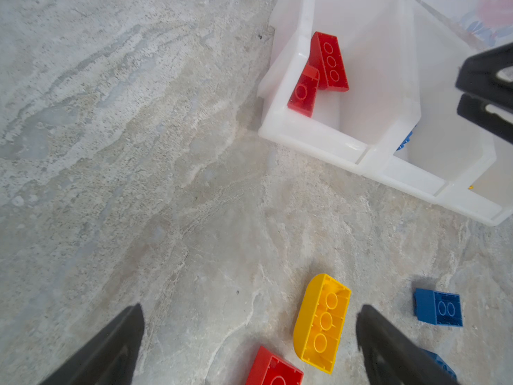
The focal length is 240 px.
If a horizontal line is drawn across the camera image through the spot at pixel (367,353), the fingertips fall above it.
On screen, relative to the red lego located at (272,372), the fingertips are higher.
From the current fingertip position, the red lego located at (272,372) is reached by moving 0.7 inches to the right, 4.1 inches down and 1.3 inches forward.
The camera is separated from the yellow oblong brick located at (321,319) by 7.9 inches.
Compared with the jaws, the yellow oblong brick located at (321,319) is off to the right.
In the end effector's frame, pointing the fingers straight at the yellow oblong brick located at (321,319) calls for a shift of 2.5 inches to the right and 4.0 inches down.
